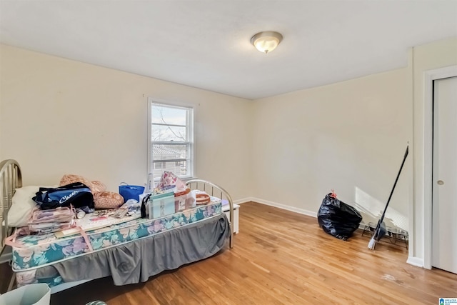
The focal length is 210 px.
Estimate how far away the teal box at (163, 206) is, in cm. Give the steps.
Endpoints: (161, 193), (161, 217)
True size ≈ 25.0 cm
Size in pixels = 217 − 193 = 24 px
Distance = focal length × true size / size in pixels = 210 × 25.0 / 24 = 218.8 cm
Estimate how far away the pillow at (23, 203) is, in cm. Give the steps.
Endpoints: (29, 185), (17, 227)
True size ≈ 37.5 cm
Size in pixels = √((29 − 17)² + (227 − 185)²) = 44 px
Distance = focal length × true size / size in pixels = 210 × 37.5 / 44 = 179.0 cm
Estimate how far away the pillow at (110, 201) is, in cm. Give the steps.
Endpoints: (93, 200), (123, 199)
True size ≈ 32.8 cm
Size in pixels = √((123 − 93)² + (200 − 199)²) = 30 px
Distance = focal length × true size / size in pixels = 210 × 32.8 / 30 = 229.6 cm
